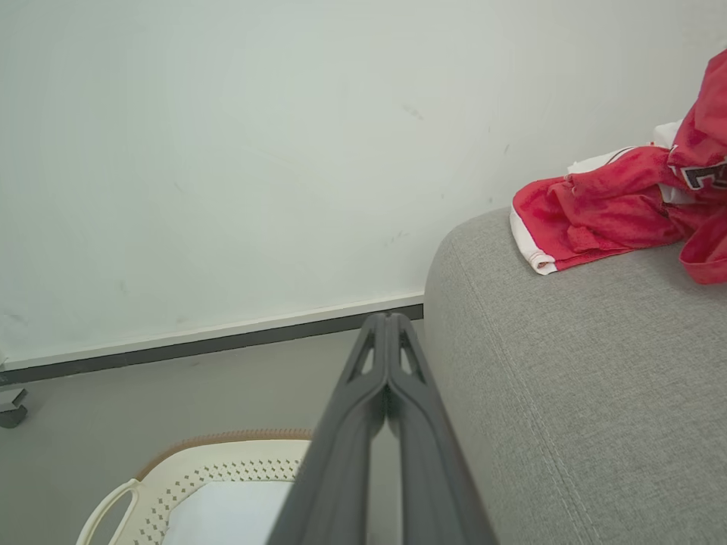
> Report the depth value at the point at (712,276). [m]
0.223 m
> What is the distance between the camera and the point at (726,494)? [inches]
5.7 in
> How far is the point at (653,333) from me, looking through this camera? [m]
0.226 m
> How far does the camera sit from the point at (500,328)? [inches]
11.8 in
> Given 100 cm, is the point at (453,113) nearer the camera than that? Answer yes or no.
yes
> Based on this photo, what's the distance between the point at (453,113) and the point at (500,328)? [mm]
457 mm
